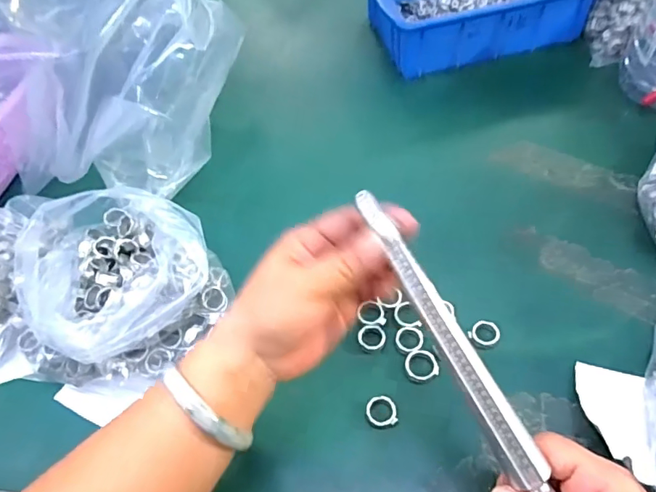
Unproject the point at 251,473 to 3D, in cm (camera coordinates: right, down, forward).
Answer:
(-5.2, 15.5, 33.2)

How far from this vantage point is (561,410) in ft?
1.106

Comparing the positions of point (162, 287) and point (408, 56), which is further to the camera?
point (408, 56)

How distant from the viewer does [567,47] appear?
573mm

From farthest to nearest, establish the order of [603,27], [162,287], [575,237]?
[603,27]
[575,237]
[162,287]

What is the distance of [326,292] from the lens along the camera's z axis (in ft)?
0.866

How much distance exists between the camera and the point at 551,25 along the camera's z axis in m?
0.553

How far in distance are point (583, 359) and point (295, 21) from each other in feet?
1.832

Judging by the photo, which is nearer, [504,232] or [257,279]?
[257,279]

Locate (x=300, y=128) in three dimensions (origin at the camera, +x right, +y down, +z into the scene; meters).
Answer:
(-0.030, -0.125, 0.519)

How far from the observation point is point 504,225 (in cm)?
44.0

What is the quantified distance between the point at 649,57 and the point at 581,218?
195mm

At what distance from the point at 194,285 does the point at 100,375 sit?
9.9cm

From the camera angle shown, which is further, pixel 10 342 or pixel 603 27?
pixel 603 27

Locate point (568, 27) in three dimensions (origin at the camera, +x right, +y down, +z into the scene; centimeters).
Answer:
(27.7, -25.1, 56.2)

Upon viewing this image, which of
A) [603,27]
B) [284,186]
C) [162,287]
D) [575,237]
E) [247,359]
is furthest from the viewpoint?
[603,27]

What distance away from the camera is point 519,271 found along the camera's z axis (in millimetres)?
413

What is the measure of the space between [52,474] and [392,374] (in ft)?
0.730

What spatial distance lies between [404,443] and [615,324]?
0.608 feet

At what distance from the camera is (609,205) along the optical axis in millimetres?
437

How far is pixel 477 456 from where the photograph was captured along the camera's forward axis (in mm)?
328

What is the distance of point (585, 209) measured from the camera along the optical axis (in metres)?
0.438

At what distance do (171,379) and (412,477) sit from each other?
171mm
